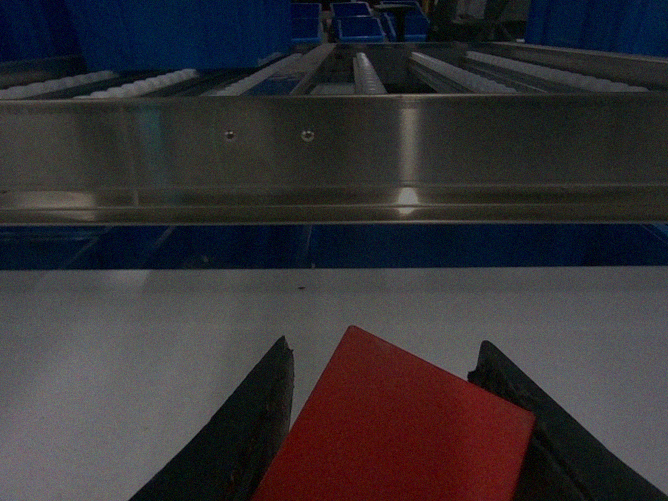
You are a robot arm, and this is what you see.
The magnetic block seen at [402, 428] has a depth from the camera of 6.8 centimeters.
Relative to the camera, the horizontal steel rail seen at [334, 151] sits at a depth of 30.9 centimeters.
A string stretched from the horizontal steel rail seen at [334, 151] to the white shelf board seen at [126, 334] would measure 23.4 centimeters.
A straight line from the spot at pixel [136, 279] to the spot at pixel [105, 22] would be 53.9 centimeters long.
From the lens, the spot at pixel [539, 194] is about 32.5 centimeters away.
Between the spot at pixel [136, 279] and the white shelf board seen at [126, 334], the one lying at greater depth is the spot at pixel [136, 279].
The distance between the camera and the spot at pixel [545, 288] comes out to 39.4 centimeters.
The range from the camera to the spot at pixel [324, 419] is 7.1 centimeters.
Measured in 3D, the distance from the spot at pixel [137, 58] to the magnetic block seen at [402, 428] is 84.0 centimeters.
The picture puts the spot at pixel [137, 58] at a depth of 72.1 centimeters.
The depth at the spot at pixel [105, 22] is 69.2 centimeters.
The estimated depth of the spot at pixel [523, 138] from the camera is 29.7 centimeters.
